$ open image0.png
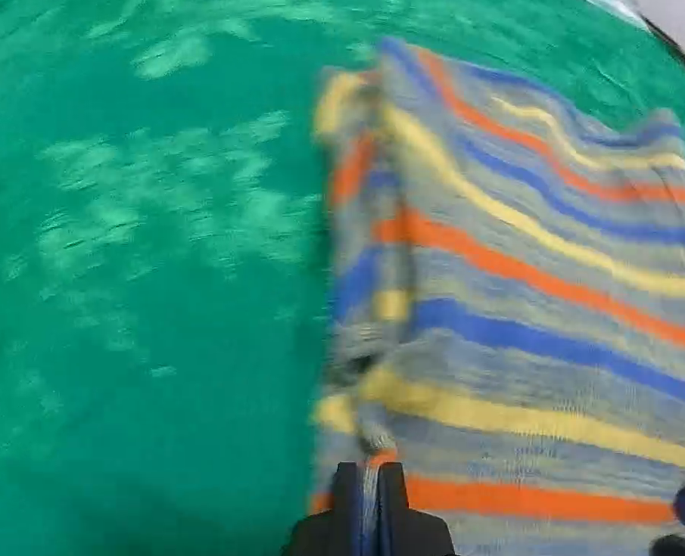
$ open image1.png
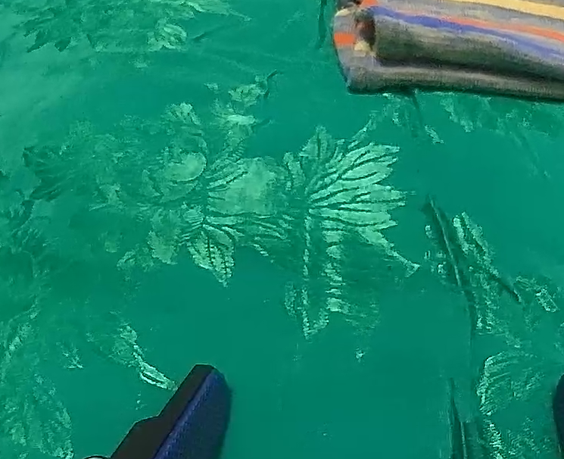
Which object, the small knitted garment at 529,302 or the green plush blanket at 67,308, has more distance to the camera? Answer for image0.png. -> The small knitted garment.
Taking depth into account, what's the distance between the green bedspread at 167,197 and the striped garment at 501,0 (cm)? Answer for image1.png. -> Straight line: 17.3 cm.
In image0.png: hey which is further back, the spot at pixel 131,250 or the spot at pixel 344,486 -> Looks like the spot at pixel 131,250.
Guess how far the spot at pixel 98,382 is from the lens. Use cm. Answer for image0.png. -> 10.5 cm, roughly.
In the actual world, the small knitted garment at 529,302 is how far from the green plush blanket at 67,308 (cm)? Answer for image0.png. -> 13.7 cm or so.
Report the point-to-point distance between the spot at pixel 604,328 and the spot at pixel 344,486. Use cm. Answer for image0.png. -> Looks like 10.8 cm.
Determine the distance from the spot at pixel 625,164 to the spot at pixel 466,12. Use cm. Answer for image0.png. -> My estimate is 23.2 cm.
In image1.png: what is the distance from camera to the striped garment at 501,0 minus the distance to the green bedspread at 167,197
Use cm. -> The gap is 3.6 cm.
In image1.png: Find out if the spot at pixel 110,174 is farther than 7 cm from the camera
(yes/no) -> yes
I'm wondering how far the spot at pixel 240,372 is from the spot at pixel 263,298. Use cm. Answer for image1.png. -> Straight line: 2.2 cm.
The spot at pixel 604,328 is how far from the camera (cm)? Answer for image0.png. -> It's 14.3 cm away.
